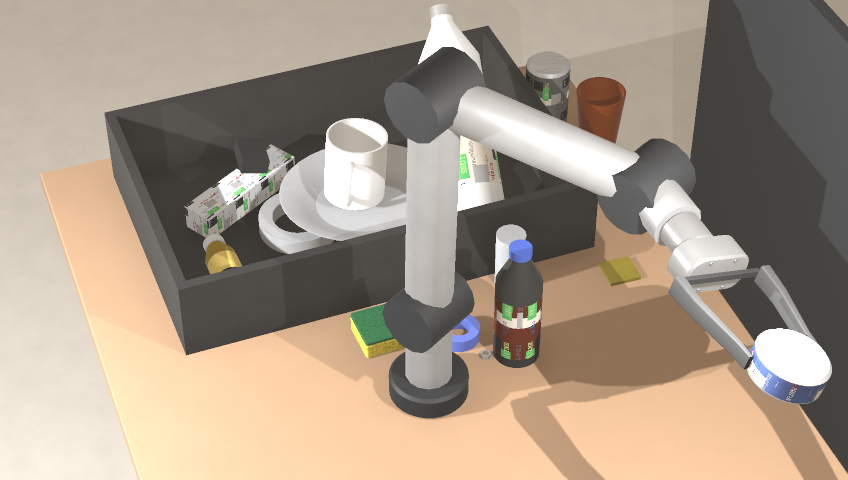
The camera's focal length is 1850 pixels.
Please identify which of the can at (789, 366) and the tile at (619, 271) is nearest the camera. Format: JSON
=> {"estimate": "can"}
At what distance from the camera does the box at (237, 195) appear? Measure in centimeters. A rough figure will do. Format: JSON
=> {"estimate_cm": 265}
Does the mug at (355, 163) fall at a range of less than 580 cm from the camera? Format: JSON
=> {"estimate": true}
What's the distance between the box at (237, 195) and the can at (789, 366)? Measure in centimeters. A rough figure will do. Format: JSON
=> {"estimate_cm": 100}
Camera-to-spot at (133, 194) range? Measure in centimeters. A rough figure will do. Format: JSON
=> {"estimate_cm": 258}
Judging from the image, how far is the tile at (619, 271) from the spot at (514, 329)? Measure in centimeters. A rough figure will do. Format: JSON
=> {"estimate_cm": 25}
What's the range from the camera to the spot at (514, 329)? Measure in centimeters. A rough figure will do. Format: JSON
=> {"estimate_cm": 240}
